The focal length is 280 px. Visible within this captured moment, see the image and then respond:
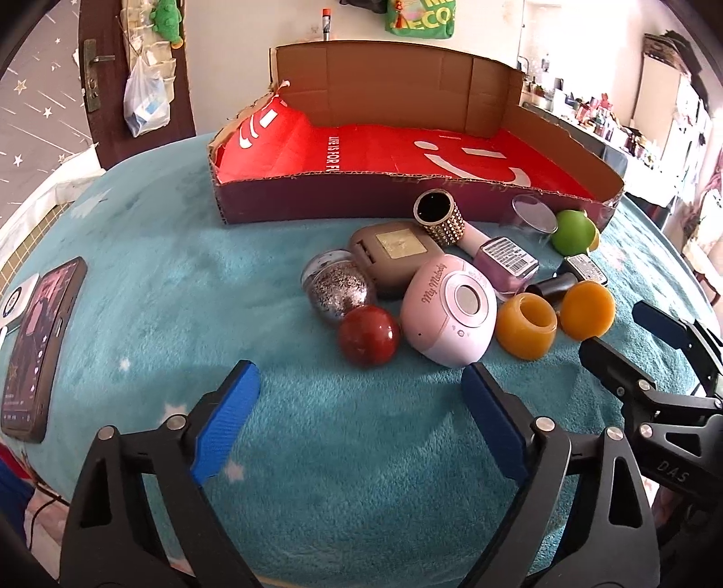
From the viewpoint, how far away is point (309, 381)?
11.4 cm

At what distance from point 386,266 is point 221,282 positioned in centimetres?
9.6

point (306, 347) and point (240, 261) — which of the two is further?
point (240, 261)

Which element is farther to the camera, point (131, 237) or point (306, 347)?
point (131, 237)

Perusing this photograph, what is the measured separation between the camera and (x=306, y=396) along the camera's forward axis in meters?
0.109

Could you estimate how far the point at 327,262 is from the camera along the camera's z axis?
13.1 cm

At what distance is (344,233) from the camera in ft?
0.607

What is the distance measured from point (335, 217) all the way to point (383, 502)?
17.5 centimetres

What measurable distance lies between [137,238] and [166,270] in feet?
0.242

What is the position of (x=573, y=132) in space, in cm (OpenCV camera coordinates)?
(104.2, -75.9, 88.6)

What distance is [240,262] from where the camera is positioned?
0.534 ft

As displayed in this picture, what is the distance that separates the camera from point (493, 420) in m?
0.078

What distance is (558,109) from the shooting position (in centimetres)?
105.4

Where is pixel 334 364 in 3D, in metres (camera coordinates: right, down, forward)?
(-0.011, 0.033, 0.121)

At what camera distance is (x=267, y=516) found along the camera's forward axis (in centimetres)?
7.3

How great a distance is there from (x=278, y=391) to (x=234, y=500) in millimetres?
52

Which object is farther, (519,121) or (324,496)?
(519,121)
